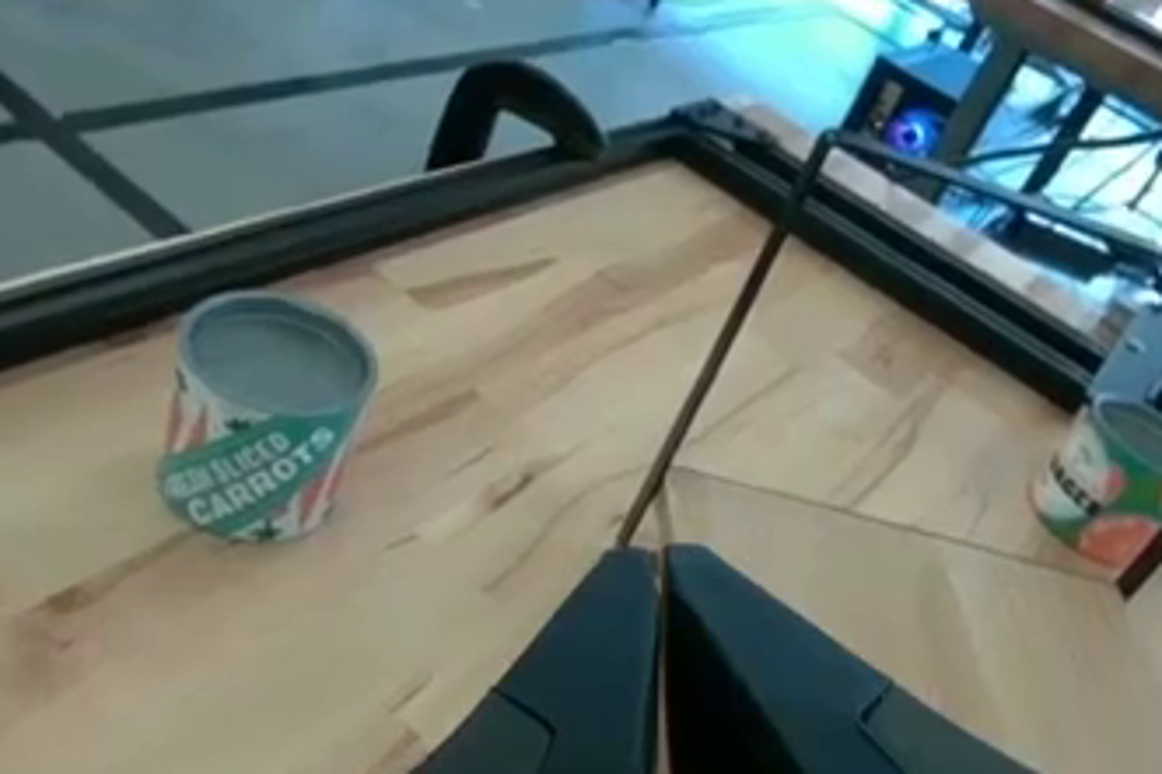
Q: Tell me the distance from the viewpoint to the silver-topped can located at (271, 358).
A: Approx. 38 centimetres.
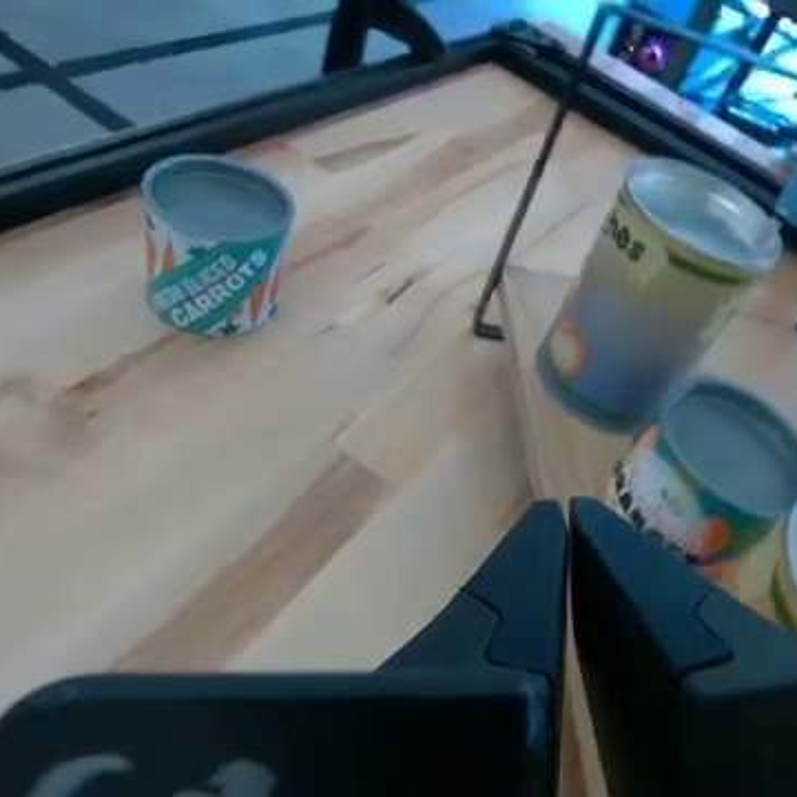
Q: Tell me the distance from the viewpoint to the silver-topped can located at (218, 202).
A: Approx. 33 centimetres.
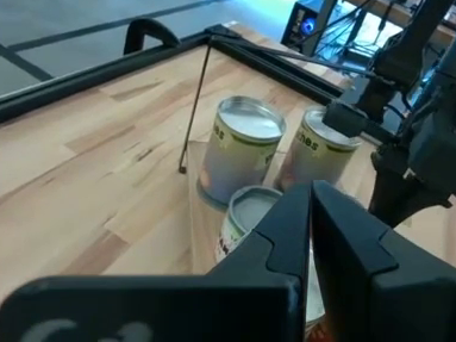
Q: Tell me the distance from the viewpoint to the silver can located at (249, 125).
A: Approx. 36 centimetres.
